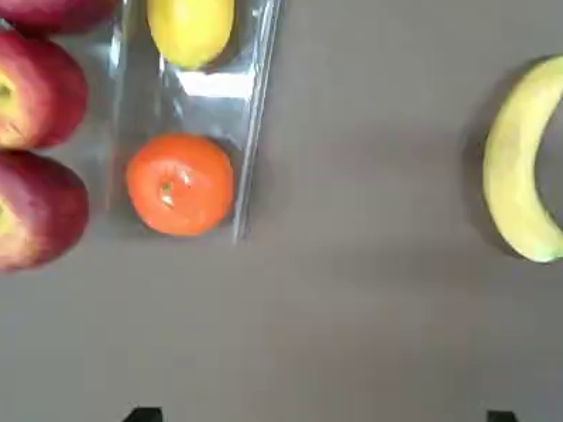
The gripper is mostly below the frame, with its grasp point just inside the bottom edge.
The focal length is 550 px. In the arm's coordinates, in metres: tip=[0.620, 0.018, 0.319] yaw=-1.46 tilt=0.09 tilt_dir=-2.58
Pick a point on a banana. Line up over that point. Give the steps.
Banana: pixel (525, 225)
Where the gripper would land: (338, 222)
Error right in the image ≈ 0.155 m
Error up in the image ≈ 0.001 m
Image right, in the arm's axes = (cos(yaw), sin(yaw)) = (cos(-1.46), sin(-1.46)) = (0.111, -0.994)
Image up, in the arm's axes = (-sin(yaw), cos(yaw)) = (0.994, 0.111)
Move = error right × image right + error up × image up = 0.155 × (0.111, -0.994) + 0.001 × (0.994, 0.111) = (0.018, -0.154) m
New position = tip + move = (0.620, 0.018) + (0.018, -0.154) = (0.638, -0.136) m
Length of the move = √(0.018² + (-0.154)²) = 0.155 m
Lined up before moving (within 0.02 m)? 0.155 ≥ 0.02, so no
